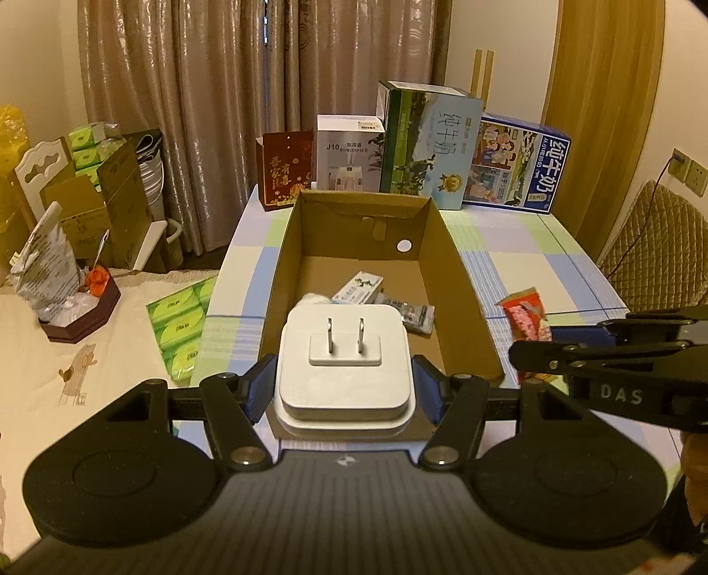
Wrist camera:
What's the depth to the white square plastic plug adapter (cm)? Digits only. 12.1
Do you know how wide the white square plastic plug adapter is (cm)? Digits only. 5.2
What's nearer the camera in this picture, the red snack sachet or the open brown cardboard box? red snack sachet
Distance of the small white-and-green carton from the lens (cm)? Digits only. 44.4
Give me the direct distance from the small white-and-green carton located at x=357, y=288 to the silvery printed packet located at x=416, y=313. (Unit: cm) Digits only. 8.9
